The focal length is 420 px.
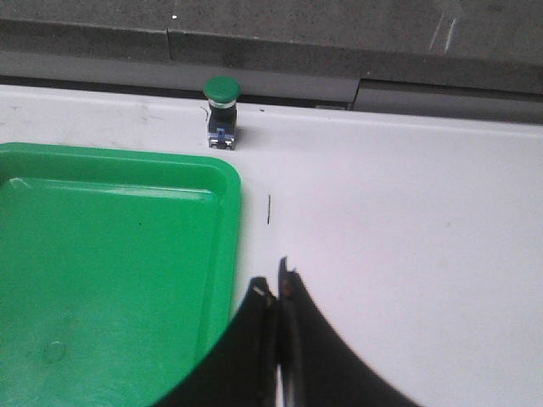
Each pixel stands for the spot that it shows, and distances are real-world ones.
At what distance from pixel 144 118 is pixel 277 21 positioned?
0.629ft

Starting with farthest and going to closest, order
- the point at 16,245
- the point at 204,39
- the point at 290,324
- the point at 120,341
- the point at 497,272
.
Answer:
the point at 204,39 > the point at 497,272 > the point at 16,245 > the point at 120,341 > the point at 290,324

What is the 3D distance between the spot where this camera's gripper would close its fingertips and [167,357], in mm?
248

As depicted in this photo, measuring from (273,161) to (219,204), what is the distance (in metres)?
0.089

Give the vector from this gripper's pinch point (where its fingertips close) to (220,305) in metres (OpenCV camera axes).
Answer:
(-0.041, 0.056, 0.213)

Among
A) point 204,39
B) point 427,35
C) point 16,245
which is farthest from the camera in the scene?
point 427,35

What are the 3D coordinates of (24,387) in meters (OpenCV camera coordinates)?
(-0.180, 0.142, 0.308)

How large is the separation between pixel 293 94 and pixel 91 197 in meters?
0.271

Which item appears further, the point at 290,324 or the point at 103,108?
the point at 103,108

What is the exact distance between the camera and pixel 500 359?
34.9cm

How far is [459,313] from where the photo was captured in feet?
1.225

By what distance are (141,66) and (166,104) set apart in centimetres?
5.2

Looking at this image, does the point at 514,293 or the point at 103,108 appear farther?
the point at 103,108

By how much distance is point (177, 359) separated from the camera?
1.077 ft

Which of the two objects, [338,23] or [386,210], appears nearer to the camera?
[386,210]

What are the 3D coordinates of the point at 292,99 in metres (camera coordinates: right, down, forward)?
(0.030, -0.122, 0.541)

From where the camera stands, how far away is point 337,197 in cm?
44.7

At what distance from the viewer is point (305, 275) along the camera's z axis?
0.385 metres

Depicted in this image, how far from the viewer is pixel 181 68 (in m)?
0.500

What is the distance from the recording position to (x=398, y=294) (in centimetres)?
38.1

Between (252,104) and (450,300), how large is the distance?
31.8cm

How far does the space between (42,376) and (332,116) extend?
0.404 meters

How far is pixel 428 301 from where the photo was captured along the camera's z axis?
1.243ft

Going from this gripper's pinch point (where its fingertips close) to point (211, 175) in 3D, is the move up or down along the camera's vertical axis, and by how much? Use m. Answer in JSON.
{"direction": "up", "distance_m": 0.050}

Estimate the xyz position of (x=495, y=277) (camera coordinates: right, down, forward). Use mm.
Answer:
(215, 80, 400)

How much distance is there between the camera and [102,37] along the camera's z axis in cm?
46.0

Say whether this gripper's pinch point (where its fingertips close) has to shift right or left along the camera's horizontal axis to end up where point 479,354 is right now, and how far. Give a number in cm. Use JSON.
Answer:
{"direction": "right", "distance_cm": 17.3}
